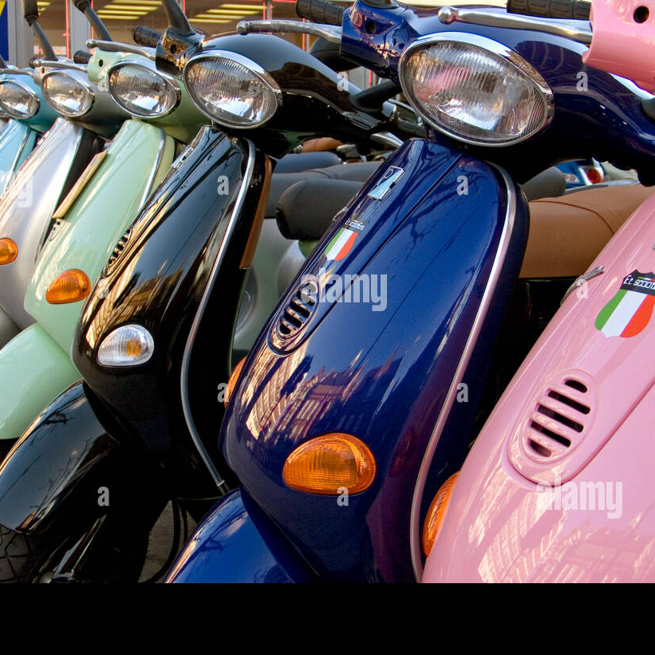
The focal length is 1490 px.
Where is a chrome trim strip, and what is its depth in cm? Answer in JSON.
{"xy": [456, 377], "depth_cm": 215.3}
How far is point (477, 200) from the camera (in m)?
2.20
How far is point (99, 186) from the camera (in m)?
3.19
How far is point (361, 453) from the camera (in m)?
2.14
